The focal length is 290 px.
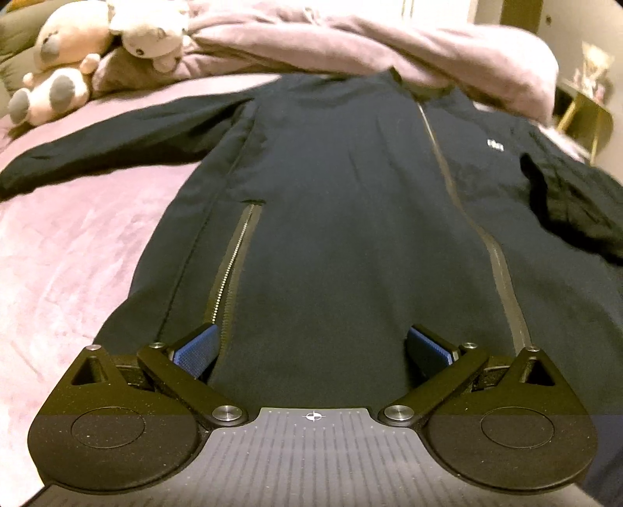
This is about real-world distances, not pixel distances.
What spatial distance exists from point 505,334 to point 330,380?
10.4 cm

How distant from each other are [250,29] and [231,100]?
0.413 m

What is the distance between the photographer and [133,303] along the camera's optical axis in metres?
0.133

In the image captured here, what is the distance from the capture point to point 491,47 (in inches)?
17.93

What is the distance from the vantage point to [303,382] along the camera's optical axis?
0.120m

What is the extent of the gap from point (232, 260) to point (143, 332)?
0.214 feet

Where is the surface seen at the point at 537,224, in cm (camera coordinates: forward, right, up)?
(21.6, 21.7, 3.1)

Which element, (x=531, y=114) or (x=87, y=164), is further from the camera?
(x=531, y=114)

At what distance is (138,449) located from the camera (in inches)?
1.66

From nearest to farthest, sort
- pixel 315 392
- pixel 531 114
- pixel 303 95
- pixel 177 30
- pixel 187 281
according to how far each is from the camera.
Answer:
1. pixel 315 392
2. pixel 187 281
3. pixel 303 95
4. pixel 177 30
5. pixel 531 114

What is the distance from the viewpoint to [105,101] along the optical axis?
0.530 meters

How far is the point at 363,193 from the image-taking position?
0.708 ft

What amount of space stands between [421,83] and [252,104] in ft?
1.576

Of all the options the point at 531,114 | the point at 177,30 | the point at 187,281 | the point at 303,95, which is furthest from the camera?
the point at 531,114

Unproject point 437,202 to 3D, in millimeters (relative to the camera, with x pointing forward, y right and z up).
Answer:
(221, 103, 45)

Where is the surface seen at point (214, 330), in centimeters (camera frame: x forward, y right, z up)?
(12.2, -4.3, -3.3)

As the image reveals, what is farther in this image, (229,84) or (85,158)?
(229,84)

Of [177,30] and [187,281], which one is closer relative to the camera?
[187,281]

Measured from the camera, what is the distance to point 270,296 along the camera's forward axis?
0.490ft

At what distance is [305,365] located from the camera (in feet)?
0.412

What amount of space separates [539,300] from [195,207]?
24.1cm

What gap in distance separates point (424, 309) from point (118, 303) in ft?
0.619

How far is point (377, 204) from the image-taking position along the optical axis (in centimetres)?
20.8
